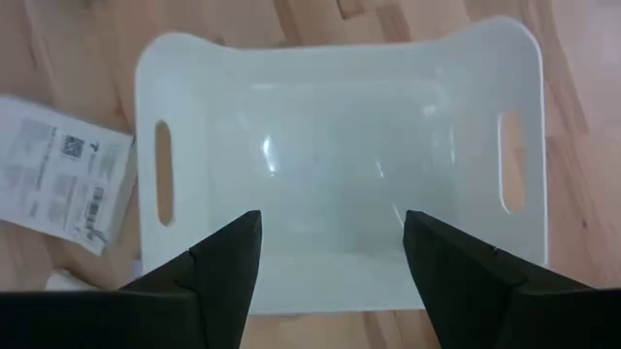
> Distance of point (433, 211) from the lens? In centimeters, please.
23.0
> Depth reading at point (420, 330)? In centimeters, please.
23.2
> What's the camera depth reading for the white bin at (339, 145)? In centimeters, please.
23.1
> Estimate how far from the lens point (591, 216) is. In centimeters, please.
22.8
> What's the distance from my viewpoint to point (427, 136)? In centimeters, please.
22.9
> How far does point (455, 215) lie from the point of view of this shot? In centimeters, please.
22.9
